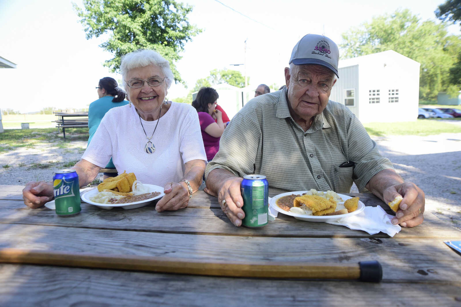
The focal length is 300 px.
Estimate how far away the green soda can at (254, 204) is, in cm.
125.4
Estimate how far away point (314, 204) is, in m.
1.407
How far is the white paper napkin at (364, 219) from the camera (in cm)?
135.5
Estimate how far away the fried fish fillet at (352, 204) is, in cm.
144.7
